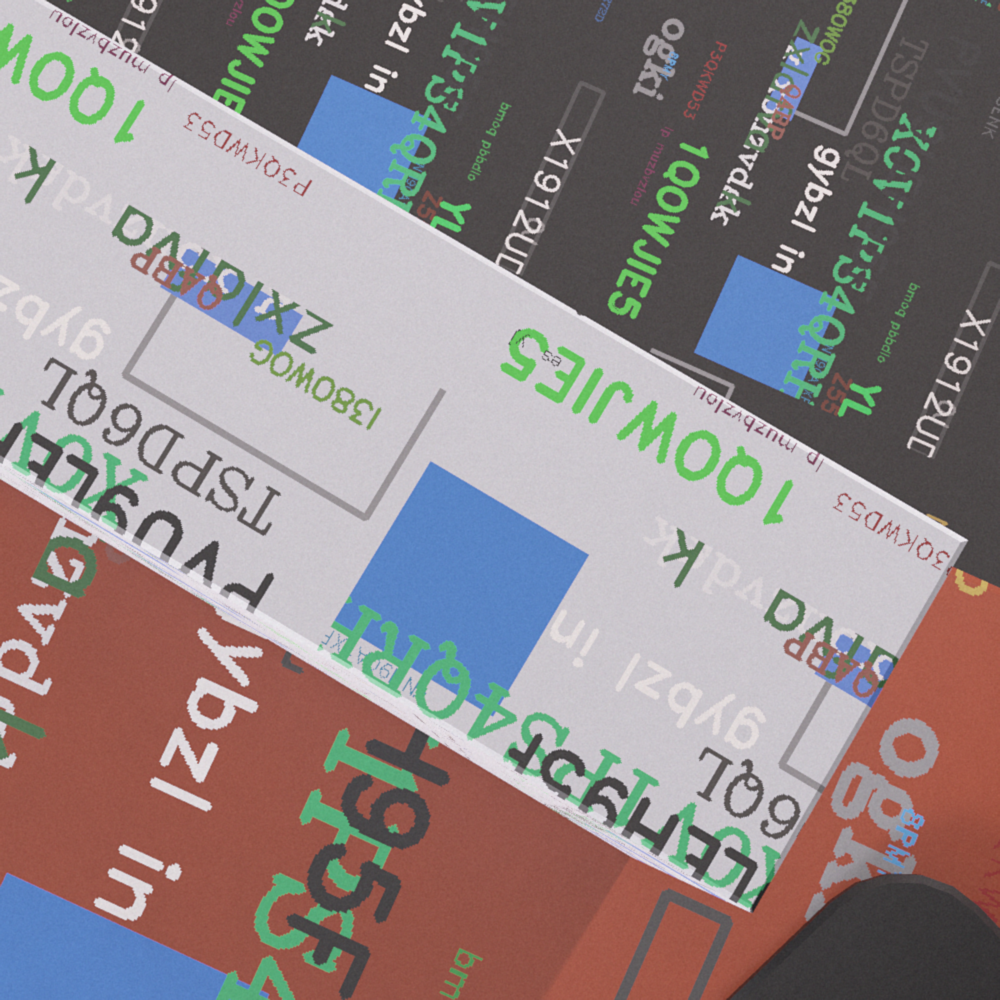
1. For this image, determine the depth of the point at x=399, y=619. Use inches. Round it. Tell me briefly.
Approximately 13 inches.
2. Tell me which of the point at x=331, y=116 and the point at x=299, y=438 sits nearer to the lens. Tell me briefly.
The point at x=299, y=438 is the nearer one.
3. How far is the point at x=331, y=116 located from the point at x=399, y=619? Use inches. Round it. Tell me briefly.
Straight line: 42 inches.
